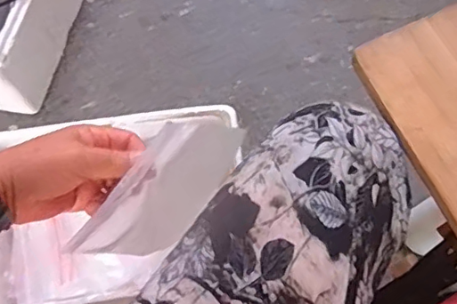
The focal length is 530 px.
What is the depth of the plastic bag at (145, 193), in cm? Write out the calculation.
Opposite edges: (217, 115), (109, 253)
Actual size ≈ 16.3 cm
Size in the image = sqrt((217 - 109)^2 + (253 - 115)^2) = 175 px
Depth = focal length * actual size / size in the image = 530 * 16.3 / 175 = 49.4 cm
